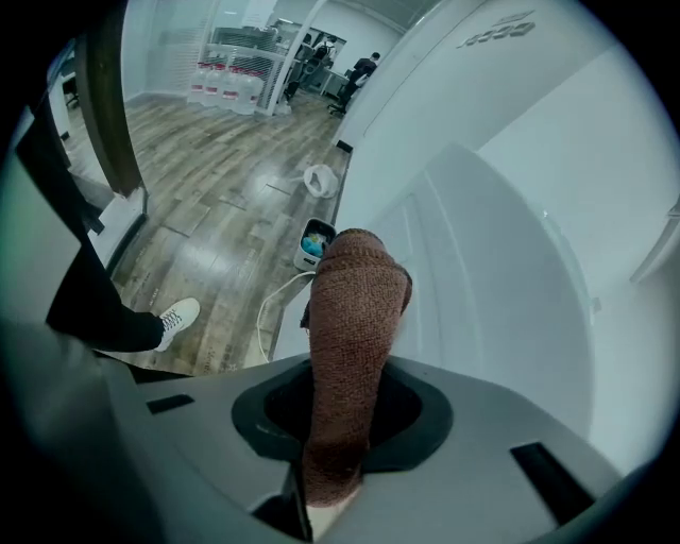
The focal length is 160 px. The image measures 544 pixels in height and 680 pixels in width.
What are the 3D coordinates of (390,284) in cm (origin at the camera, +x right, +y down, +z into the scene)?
(2.3, 0.5, 7.5)

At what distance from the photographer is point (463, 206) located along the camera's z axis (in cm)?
10.0

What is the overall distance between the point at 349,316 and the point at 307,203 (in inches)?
46.97

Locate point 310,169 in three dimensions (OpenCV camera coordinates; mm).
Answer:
(-269, -868, 1192)

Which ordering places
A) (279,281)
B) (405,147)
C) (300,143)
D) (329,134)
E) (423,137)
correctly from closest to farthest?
(423,137), (405,147), (279,281), (300,143), (329,134)

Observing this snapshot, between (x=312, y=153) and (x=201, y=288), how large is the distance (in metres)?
1.578

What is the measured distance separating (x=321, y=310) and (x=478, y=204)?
127mm

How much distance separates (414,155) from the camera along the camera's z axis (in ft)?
1.379

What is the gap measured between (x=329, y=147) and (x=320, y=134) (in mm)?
324

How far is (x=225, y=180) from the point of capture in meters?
0.839

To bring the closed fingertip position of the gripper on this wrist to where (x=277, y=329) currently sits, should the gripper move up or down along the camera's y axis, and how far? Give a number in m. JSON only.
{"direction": "down", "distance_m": 0.215}

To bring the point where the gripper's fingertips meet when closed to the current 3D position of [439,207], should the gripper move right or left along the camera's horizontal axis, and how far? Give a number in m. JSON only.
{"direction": "right", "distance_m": 0.091}

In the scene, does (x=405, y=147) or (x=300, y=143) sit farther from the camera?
(x=300, y=143)

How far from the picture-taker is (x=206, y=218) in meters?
0.704

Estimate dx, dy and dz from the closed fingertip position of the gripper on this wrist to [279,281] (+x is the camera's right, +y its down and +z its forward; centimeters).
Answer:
(-32.0, -1.2, 69.2)

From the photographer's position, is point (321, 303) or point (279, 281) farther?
point (279, 281)

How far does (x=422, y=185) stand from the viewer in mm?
149

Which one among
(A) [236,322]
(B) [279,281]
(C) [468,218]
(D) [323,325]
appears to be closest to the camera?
(D) [323,325]

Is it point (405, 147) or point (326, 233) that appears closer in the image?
point (405, 147)

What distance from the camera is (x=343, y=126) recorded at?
4.933 feet

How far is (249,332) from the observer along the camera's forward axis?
2.081 feet

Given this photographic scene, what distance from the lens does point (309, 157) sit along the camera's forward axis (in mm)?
1355

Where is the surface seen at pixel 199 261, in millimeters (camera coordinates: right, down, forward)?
(-692, -54, 619)

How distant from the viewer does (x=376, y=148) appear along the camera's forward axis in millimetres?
828

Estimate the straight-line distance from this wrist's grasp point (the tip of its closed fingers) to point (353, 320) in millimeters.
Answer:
52

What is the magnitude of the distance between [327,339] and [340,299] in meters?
0.019

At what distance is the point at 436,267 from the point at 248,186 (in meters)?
1.216
